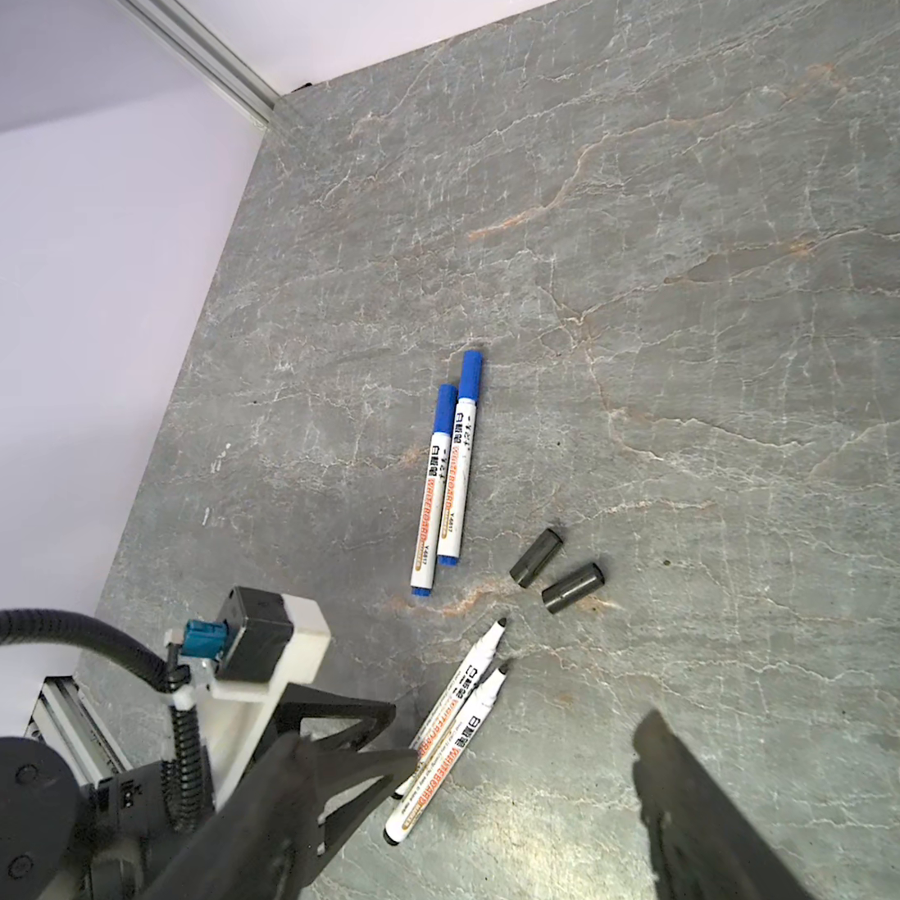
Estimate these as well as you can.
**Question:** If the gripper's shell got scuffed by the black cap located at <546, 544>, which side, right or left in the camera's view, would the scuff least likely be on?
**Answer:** Left

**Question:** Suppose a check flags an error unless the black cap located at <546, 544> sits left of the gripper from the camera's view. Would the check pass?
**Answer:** No

